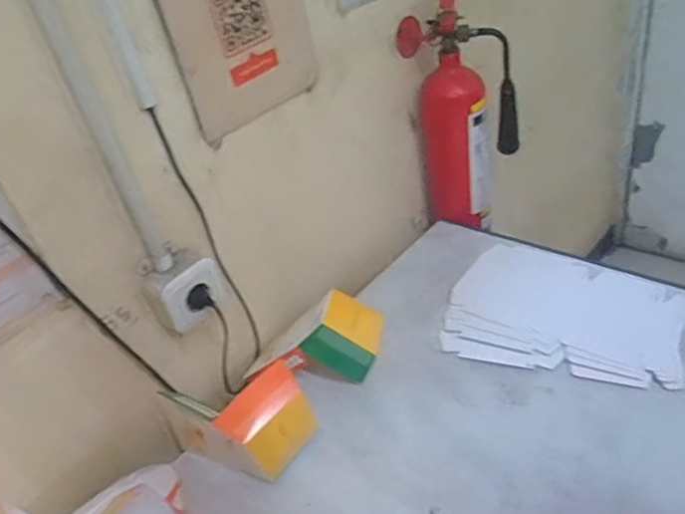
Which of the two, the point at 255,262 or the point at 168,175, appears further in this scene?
the point at 255,262

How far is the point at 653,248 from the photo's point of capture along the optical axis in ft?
6.55

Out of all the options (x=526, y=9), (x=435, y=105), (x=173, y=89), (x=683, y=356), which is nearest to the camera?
(x=173, y=89)

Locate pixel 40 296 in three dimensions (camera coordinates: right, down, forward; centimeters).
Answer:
(-32.1, 4.2, 63.2)

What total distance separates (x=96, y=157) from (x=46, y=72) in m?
0.10

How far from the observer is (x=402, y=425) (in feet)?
2.40

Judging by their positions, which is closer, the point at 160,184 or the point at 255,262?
the point at 160,184

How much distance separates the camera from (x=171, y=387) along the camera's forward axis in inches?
30.18

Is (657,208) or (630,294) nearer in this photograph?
(630,294)

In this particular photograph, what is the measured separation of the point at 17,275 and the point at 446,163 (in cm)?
73.4

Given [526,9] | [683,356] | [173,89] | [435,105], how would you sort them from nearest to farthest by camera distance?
[173,89] → [683,356] → [435,105] → [526,9]

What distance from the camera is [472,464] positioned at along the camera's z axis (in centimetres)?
67.2

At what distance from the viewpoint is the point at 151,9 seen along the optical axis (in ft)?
2.04

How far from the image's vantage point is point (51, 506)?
2.318 ft

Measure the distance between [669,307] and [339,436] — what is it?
50.4cm

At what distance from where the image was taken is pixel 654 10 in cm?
145.3

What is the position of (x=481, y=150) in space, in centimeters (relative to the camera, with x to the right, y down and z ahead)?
(24.3, -18.5, 100.2)

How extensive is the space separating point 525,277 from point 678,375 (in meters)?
0.27

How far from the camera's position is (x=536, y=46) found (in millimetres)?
1795

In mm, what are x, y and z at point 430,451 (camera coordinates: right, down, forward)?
(107, 235, 696)

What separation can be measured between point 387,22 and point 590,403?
0.62 m

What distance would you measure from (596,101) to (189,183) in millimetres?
1530

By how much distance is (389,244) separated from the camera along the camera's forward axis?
107.0 centimetres
